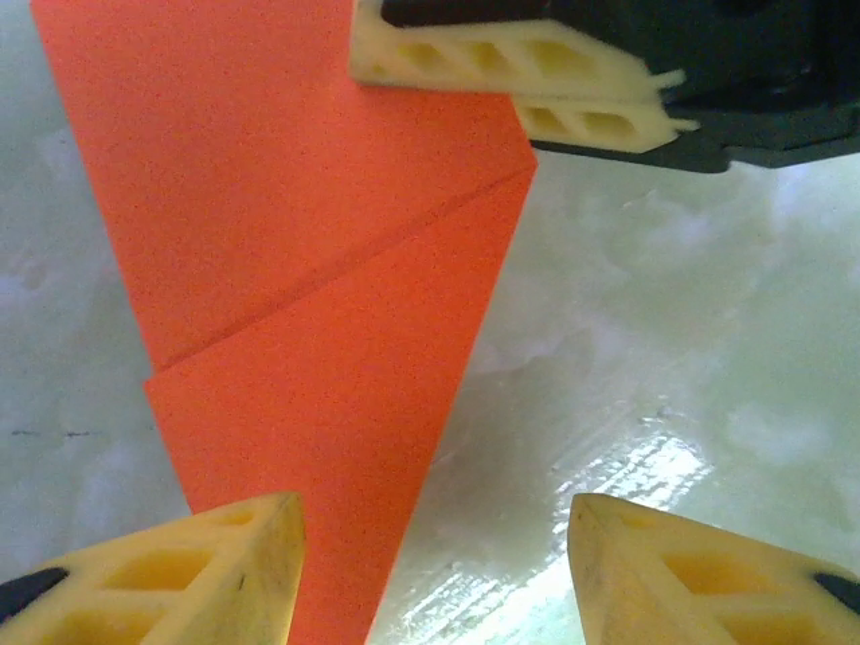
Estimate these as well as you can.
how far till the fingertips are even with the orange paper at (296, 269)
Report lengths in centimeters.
4.7
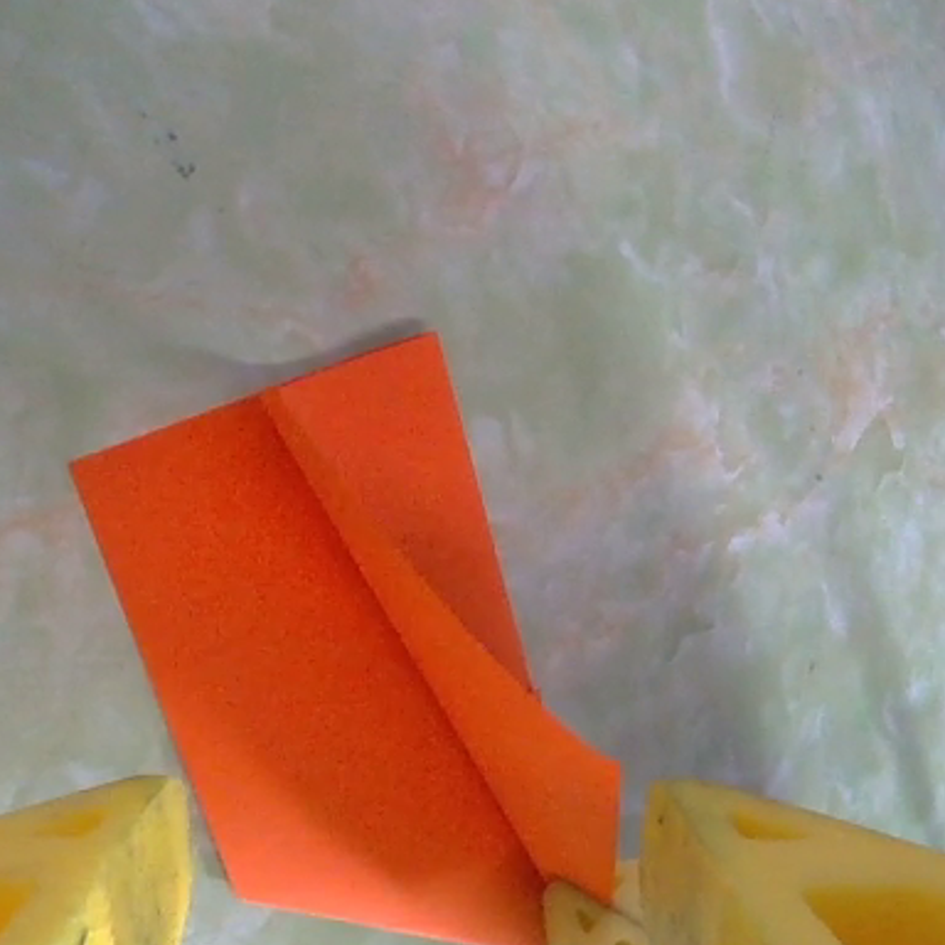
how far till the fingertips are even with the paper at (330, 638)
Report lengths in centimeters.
10.8
